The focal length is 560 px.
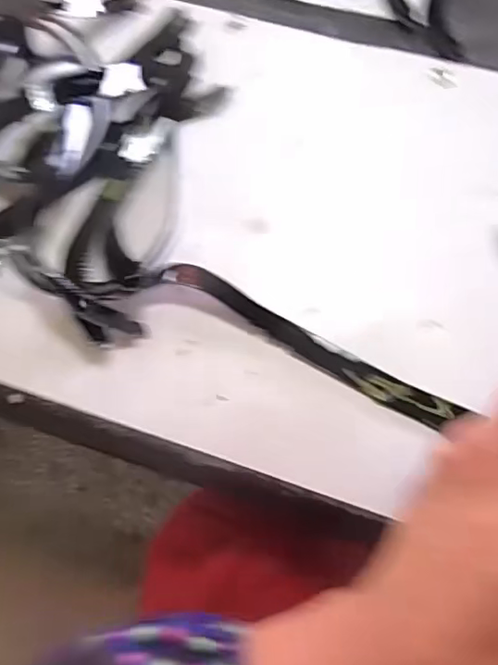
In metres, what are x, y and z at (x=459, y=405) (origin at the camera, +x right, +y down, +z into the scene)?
(0.118, 0.040, 0.326)

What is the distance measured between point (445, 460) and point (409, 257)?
0.453ft

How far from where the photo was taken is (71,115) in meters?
0.37

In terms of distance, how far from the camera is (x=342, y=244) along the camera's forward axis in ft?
1.22

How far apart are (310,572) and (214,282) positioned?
0.698 feet

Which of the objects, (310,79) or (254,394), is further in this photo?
(310,79)

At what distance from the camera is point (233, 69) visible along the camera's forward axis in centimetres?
39.5

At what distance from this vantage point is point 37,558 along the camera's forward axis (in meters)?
1.08

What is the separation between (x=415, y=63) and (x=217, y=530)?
15.21 inches

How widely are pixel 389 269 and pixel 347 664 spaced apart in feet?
0.72

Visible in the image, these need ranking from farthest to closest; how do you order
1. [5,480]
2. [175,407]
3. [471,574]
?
[5,480] → [175,407] → [471,574]

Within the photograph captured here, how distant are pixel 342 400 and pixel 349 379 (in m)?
0.01

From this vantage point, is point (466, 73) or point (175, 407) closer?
point (175, 407)

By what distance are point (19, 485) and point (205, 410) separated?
863 mm

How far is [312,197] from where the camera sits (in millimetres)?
381

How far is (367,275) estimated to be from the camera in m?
0.36

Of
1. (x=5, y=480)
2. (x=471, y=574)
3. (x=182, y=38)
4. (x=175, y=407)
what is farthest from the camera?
(x=5, y=480)

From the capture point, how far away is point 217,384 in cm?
35.8

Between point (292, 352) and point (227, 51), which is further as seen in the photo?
point (227, 51)

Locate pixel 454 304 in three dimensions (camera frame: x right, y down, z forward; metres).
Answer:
(0.126, -0.019, 0.353)

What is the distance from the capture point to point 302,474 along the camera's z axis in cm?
34.9

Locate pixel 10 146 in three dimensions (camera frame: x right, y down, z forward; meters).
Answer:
(-0.161, -0.125, 0.359)

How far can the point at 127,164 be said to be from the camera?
0.37 m
